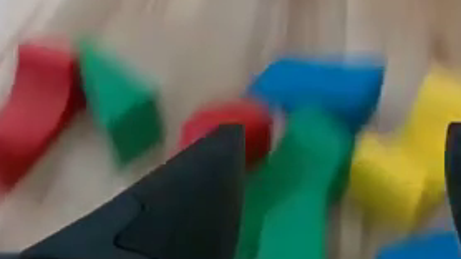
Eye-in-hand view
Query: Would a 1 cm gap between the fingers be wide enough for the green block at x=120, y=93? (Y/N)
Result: N
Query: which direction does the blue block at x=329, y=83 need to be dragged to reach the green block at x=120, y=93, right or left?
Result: left
